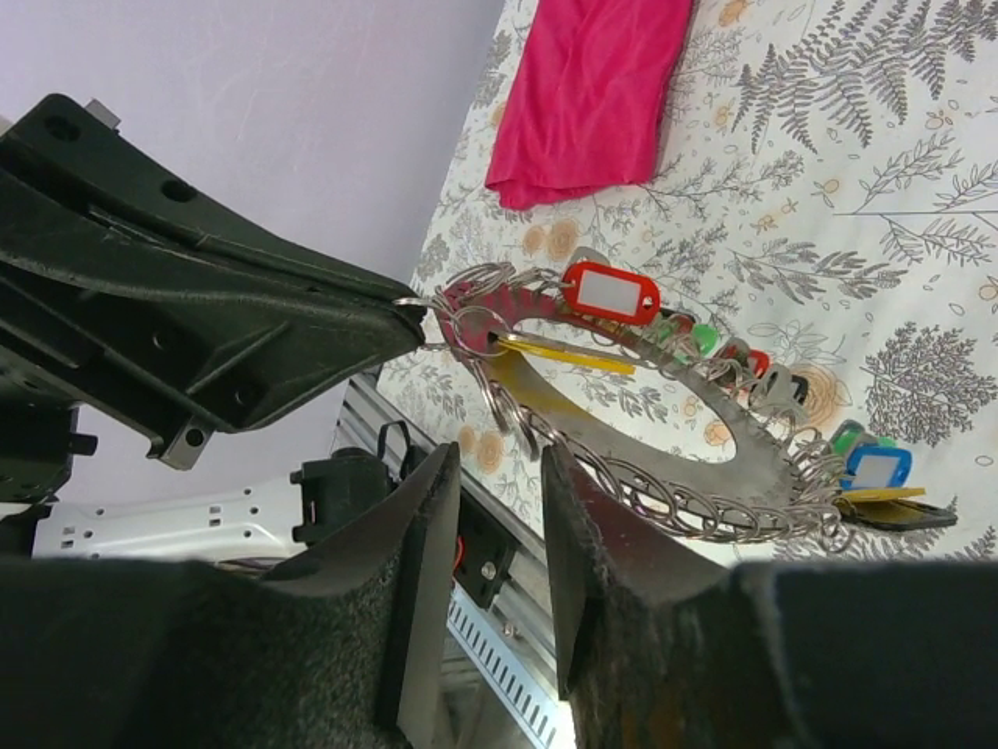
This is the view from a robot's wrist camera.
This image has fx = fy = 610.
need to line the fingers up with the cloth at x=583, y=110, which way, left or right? right
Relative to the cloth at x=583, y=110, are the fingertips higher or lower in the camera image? lower
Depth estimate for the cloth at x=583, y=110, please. 0.514 m
